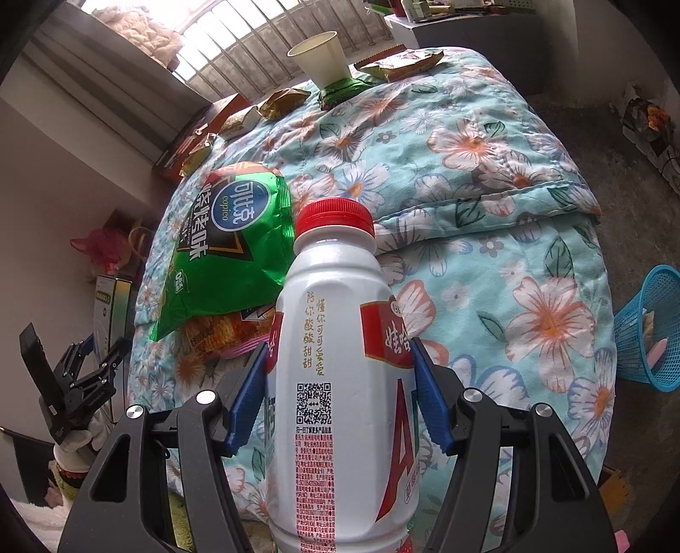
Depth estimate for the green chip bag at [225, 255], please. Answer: Roughly 0.205 m.
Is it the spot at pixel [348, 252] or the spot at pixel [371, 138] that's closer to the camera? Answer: Pretty sure it's the spot at pixel [348, 252].
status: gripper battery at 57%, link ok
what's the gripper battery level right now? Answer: the gripper battery is at 57%.
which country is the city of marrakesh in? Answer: morocco
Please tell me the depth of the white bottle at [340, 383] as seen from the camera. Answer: Somewhere near 0.081 m.
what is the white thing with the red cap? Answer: it's a plastic drink bottle.
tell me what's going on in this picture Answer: a gripper is holding a bottle over a flowery cloth-covered surface with snack bags and a paper cup on it, with a barred window behind.
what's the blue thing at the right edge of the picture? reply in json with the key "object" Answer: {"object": "plastic basket"}
